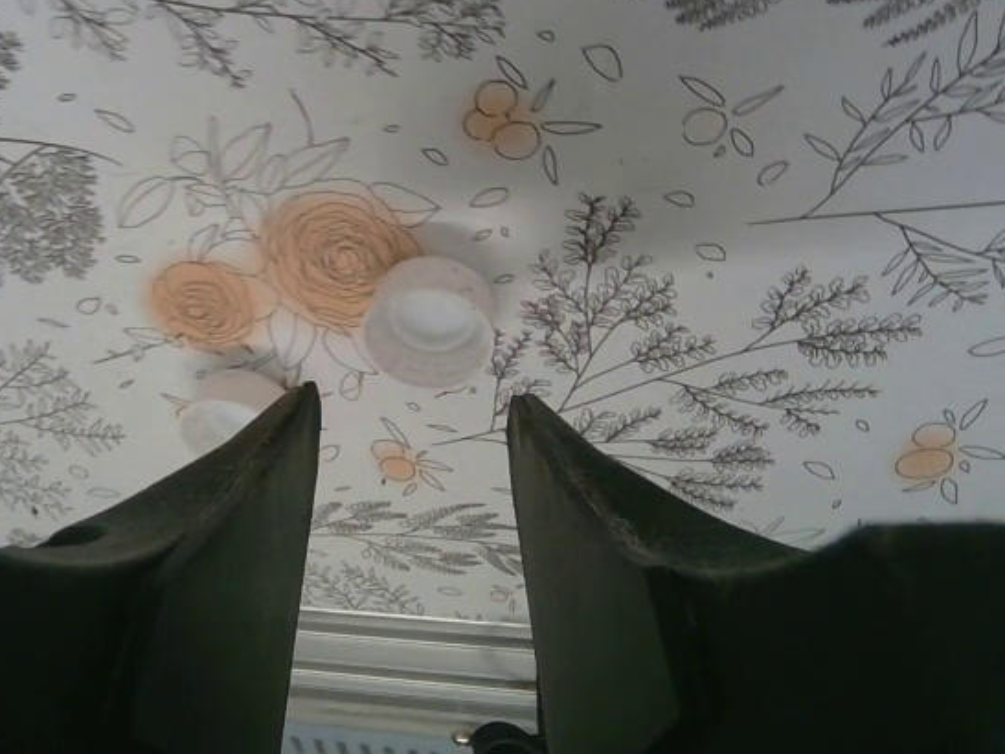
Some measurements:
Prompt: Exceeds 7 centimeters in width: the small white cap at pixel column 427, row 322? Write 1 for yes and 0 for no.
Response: 0

